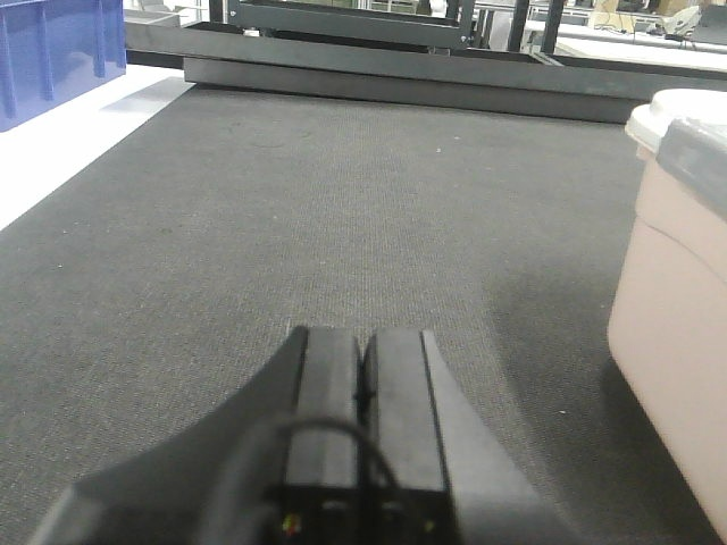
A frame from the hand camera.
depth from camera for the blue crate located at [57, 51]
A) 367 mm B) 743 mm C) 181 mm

B

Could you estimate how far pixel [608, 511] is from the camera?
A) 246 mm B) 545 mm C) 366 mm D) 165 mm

A

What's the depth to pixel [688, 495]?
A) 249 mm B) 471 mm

A

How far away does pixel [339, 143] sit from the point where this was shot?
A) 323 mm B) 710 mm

B

